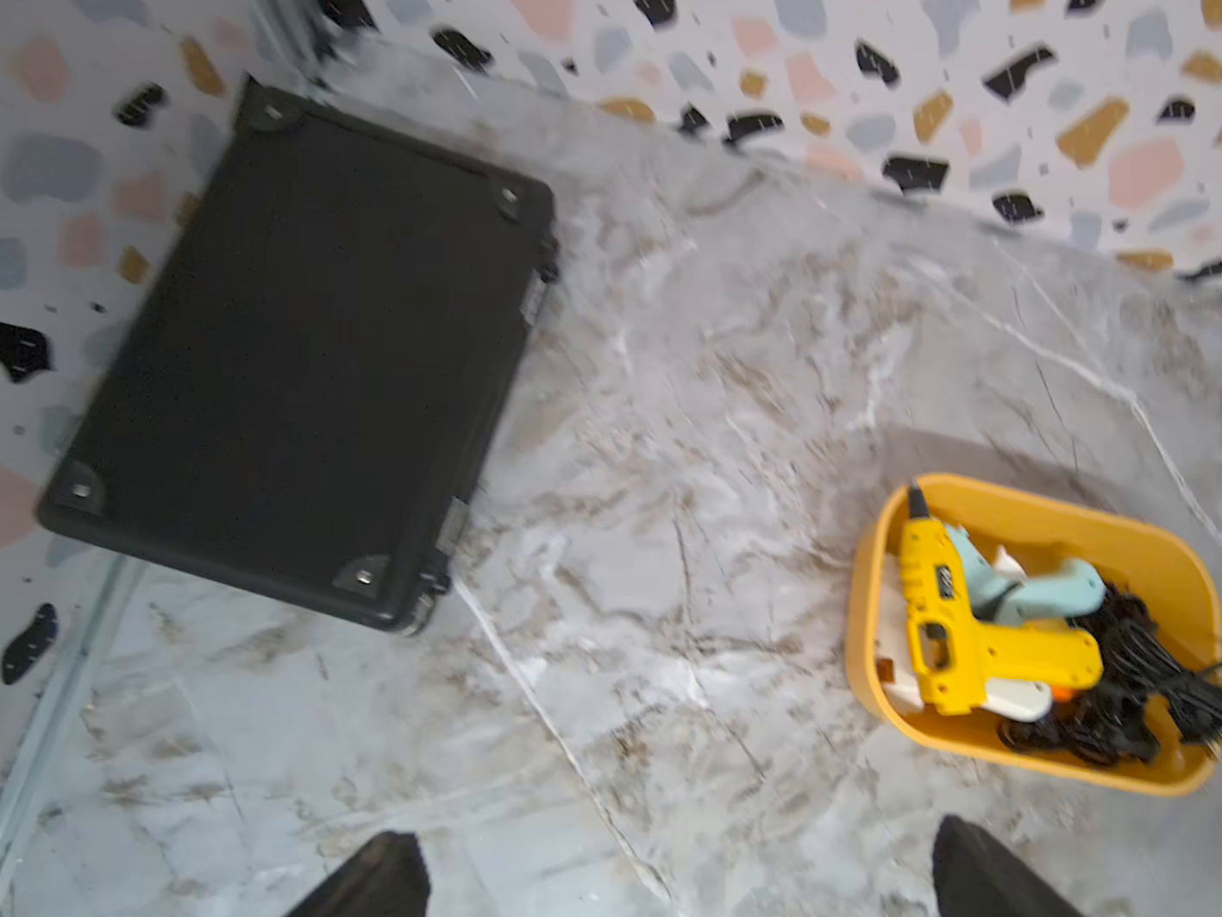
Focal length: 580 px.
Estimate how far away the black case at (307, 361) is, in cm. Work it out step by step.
Real span ≈ 28.7 cm
Opposite edges: (229, 584), (389, 131)
Apparent span = √((389 − 229)² + (584 − 131)²) = 480 px
Distance from the camera = focal length × real span ÷ apparent span = 580 × 28.7 ÷ 480 = 34.7 cm
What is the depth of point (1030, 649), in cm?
35.1
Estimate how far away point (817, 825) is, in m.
0.389
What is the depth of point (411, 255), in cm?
37.2
